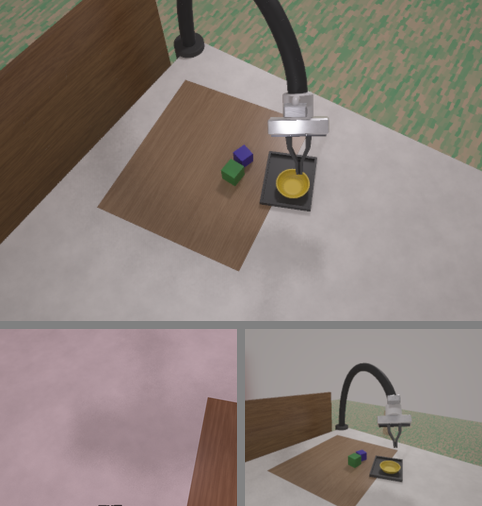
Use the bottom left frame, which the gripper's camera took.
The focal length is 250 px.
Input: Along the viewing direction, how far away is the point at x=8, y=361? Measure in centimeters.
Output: Approximately 43.3 centimeters.
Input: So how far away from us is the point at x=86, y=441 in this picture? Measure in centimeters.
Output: Roughly 32.1 centimeters.
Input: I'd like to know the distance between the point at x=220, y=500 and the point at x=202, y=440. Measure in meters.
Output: Straight line: 0.075 meters.
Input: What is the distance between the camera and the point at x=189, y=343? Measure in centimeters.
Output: I'd say 42.1 centimeters.
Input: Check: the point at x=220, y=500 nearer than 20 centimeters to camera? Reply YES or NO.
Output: NO.
